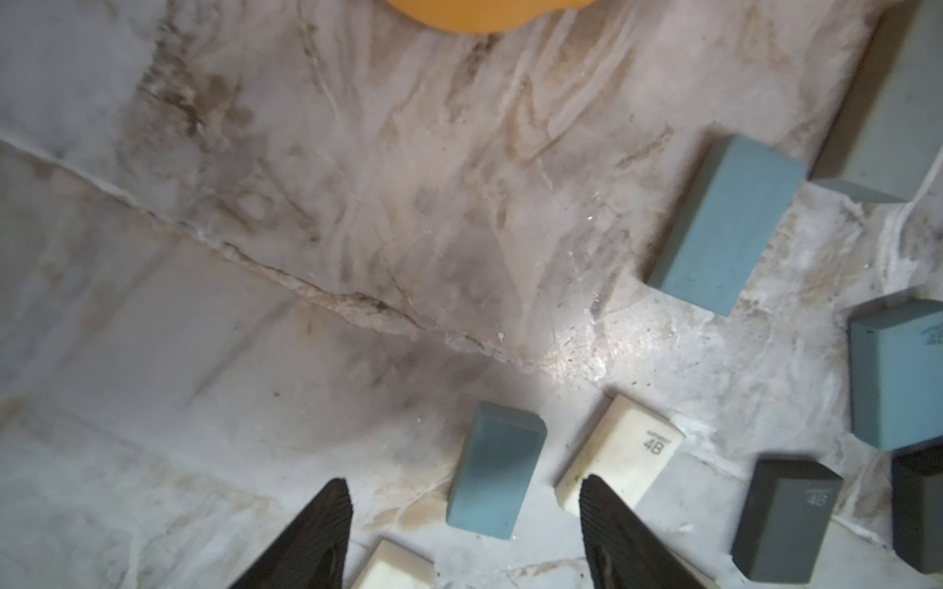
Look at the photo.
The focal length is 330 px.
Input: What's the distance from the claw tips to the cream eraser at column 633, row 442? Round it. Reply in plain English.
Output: I estimate 6 cm.
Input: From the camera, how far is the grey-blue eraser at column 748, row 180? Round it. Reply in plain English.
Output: Maybe 9 cm.
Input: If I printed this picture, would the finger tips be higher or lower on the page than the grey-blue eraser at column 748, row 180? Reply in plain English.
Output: In the picture, the finger tips appear lower than the grey-blue eraser at column 748, row 180.
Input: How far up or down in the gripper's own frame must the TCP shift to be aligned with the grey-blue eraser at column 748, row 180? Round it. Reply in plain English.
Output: The gripper should go 8 cm up.
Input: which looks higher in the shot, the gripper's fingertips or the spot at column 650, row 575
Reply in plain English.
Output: The gripper's fingertips are higher in the shot.
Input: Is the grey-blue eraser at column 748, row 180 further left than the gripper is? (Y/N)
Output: N
